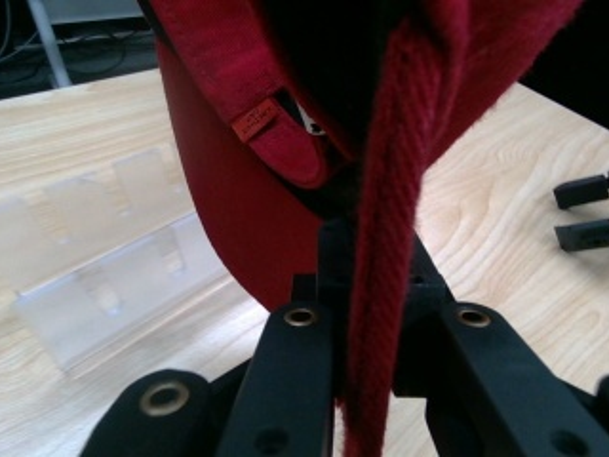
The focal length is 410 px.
From the camera, how far is the ribbed red hem at (385,237)?
1: 3.5 centimeters
2: 6.0 centimeters

2

From the camera, how far is the spot at pixel (137,231)?
1: 17.3 centimeters
2: 29.0 centimeters
3: 6.2 centimeters
4: 10.3 centimeters

2

From the camera, how far is the spot at pixel (77,246)?
1: 26.3 centimeters
2: 6.6 centimeters
3: 13.1 centimeters

1

From the camera, how far is the spot at pixel (137,284)?
1: 154.2 centimeters
2: 22.6 centimeters
3: 81.3 centimeters
4: 42.9 centimeters

2

From the camera, how far is the spot at pixel (461,231)?
1: 33.1 centimeters
2: 19.9 centimeters
3: 12.0 centimeters

1

From the camera, how far is the spot at pixel (118,37)?
1: 716.6 centimeters
2: 356.8 centimeters
3: 177.7 centimeters

3

